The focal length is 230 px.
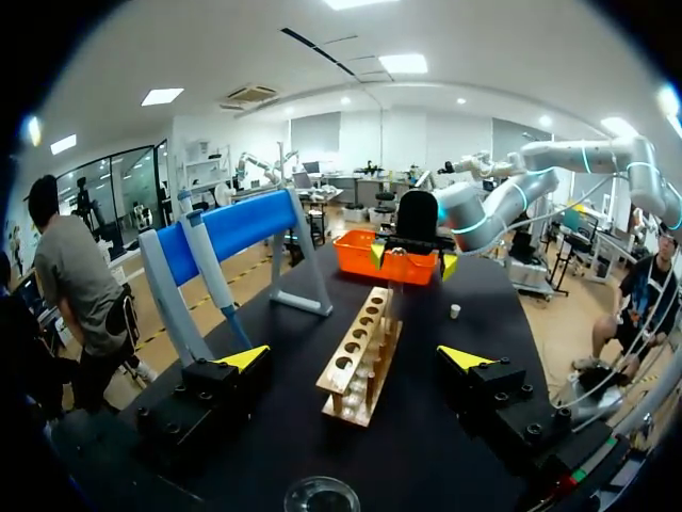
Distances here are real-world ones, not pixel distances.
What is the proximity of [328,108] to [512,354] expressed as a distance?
5.786 m

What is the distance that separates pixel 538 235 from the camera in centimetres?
184.2

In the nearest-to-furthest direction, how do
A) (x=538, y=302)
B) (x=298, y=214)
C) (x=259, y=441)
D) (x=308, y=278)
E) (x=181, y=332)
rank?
1. (x=181, y=332)
2. (x=259, y=441)
3. (x=298, y=214)
4. (x=308, y=278)
5. (x=538, y=302)

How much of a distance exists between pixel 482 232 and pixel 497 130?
5302mm

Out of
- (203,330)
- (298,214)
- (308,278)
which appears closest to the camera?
(298,214)

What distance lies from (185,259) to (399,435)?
35.4 cm

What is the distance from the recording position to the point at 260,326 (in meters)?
0.447

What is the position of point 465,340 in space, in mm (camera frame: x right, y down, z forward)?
(229, 150, 405)

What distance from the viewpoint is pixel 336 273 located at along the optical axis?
665 mm

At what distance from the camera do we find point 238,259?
2.601 meters

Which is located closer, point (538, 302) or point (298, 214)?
point (298, 214)

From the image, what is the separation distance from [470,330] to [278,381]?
396 mm

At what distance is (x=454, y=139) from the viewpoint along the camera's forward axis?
412.1cm

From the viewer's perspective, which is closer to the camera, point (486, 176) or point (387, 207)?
point (486, 176)

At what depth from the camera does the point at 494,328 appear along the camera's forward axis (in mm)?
430

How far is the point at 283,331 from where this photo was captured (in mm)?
440

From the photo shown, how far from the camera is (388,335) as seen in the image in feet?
1.120

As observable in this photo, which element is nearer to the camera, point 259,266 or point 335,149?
point 259,266

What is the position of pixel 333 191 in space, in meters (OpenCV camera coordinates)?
(-0.210, -0.815, 2.341)

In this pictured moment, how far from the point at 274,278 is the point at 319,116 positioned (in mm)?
6130

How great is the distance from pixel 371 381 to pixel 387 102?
208.28 inches

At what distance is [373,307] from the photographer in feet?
1.246

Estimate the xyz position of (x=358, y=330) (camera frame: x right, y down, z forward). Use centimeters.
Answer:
(0.9, 9.4, 32.8)
